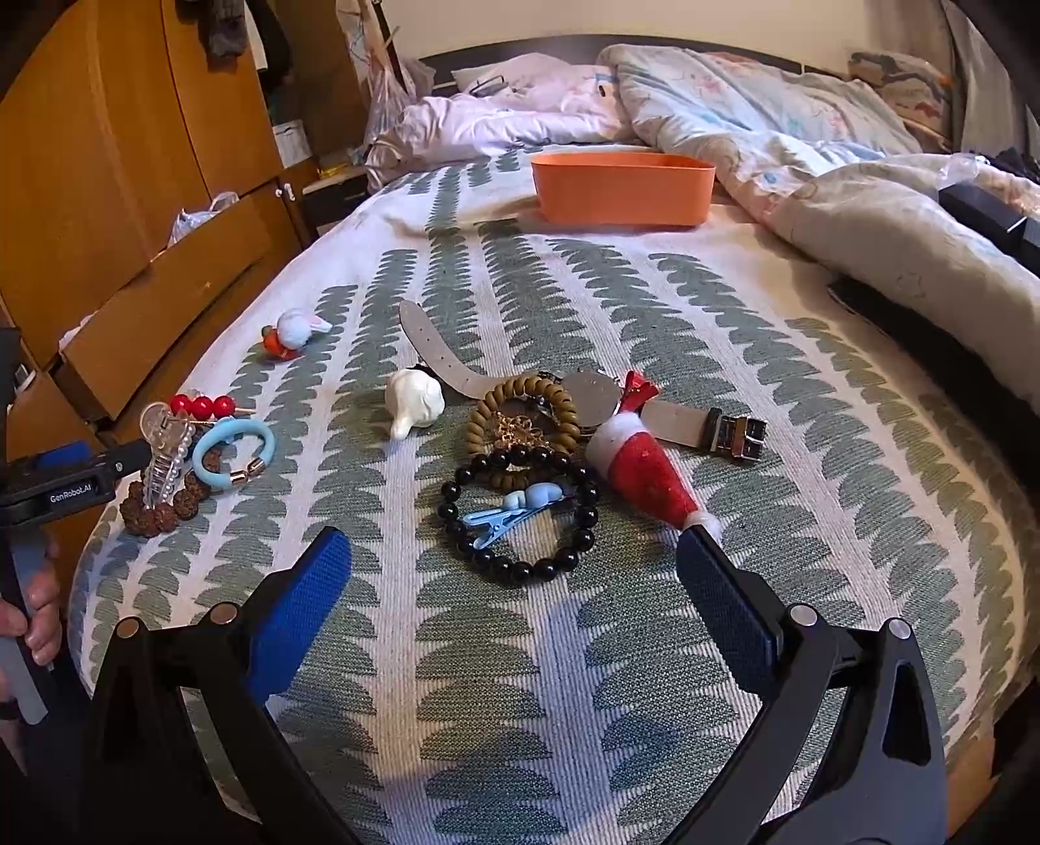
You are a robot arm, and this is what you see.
Input: If the robot exchanged the positions of the white figurine and the red Santa hat clip, would the white figurine appear on the left or right of the red Santa hat clip?
Output: Right.
Input: To guard the white figurine against a sideways collision with the watch, on which side of the white figurine should a bumper go, left or right?
Output: Right.
